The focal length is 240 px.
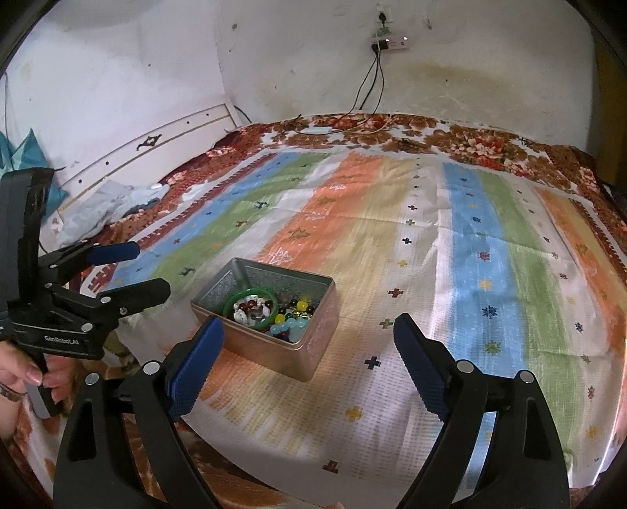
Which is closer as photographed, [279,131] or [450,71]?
[450,71]

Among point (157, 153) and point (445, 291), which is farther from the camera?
point (157, 153)

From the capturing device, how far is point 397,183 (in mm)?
561

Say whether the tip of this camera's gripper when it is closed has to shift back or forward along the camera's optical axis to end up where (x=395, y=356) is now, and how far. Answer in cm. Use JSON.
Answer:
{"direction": "forward", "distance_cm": 9.6}

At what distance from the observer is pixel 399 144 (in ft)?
2.602

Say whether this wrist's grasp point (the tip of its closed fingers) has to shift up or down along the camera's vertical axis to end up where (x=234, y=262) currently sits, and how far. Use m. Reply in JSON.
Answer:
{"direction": "up", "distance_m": 0.029}

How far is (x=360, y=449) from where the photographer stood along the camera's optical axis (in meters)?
0.158

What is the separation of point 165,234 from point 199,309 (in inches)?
15.45

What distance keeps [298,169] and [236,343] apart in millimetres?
595

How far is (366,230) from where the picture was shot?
42.5 centimetres

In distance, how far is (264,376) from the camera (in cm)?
23.2

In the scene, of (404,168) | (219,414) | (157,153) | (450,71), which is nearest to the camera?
(219,414)

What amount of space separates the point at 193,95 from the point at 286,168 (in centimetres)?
86.4

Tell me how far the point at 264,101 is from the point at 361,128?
624mm

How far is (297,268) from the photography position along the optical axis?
372 mm

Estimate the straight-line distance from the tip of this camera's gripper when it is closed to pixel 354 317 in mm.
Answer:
170

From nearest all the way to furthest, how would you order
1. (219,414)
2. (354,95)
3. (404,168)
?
1. (219,414)
2. (404,168)
3. (354,95)

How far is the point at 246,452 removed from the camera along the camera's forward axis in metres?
0.158

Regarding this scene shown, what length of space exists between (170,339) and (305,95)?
124.0cm

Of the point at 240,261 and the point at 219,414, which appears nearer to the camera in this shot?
the point at 219,414

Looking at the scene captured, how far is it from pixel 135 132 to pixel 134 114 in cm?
9.4

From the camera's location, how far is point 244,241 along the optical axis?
0.443 meters

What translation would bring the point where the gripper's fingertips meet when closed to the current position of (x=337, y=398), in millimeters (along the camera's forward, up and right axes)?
(72, -99, 23)

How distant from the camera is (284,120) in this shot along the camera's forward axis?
1156 millimetres

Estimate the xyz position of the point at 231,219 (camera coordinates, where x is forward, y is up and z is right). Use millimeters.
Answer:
(521, 85, -185)

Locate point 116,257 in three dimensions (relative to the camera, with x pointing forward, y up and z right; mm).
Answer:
(178, -1, -191)

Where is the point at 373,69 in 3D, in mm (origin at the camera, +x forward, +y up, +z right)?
(838, 865, 280)
